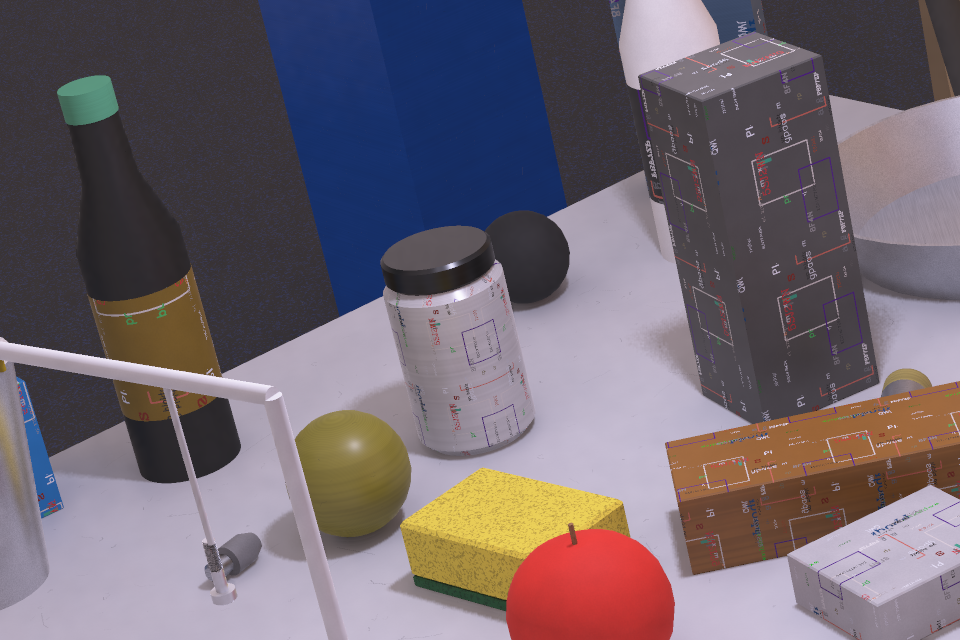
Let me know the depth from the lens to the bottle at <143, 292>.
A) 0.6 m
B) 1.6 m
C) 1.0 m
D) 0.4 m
B)
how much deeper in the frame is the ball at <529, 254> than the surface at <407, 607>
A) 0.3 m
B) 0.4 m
A)
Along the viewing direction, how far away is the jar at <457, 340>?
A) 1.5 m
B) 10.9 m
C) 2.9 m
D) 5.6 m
A)
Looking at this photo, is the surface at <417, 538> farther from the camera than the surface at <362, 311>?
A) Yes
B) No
B)
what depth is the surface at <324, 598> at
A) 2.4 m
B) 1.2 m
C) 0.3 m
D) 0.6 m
B)
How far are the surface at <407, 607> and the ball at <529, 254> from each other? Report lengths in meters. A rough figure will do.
0.3 m
